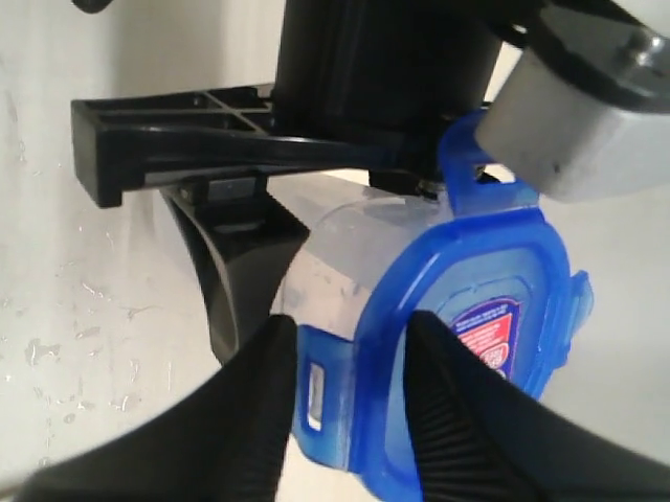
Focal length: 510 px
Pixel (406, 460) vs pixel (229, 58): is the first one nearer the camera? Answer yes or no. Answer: yes
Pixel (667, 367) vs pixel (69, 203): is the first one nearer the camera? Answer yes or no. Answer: no
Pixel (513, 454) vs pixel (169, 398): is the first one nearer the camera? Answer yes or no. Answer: yes
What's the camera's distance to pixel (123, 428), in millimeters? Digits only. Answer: 266
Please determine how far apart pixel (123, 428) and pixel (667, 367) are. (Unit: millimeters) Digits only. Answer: 375
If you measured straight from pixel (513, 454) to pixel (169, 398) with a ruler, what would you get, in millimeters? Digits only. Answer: 252
